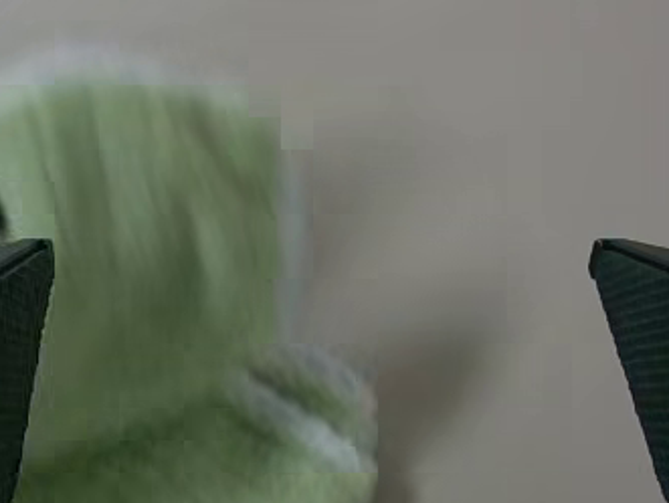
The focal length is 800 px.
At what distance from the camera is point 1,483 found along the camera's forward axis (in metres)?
0.081

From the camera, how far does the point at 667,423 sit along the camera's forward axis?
0.308ft

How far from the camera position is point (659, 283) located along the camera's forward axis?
0.309 feet

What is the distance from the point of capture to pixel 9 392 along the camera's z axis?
85mm

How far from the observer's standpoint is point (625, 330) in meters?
0.103

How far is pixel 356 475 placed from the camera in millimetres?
219
